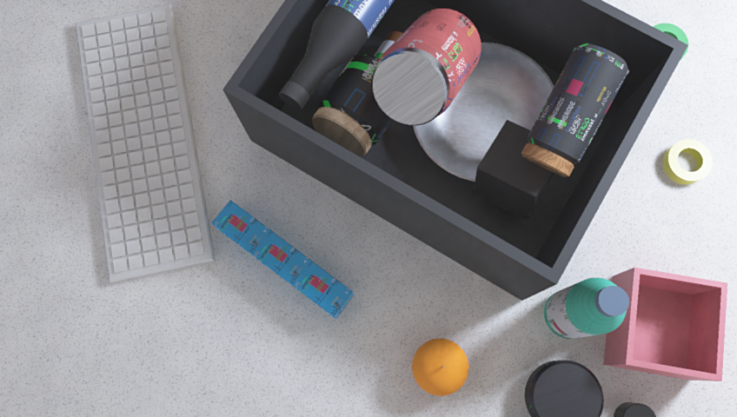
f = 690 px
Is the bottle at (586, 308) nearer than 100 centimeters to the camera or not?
Yes
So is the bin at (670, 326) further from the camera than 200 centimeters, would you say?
No
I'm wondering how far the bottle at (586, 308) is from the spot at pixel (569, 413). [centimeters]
15.0
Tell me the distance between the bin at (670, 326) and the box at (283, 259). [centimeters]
47.4
